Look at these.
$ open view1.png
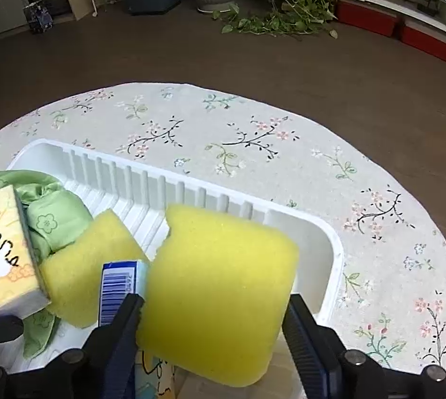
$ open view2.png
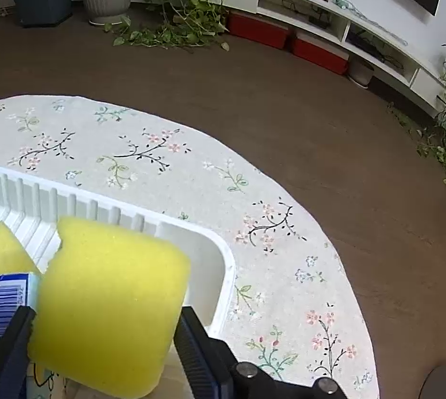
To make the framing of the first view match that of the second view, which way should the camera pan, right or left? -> right
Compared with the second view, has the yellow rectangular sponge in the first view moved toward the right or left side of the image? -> right
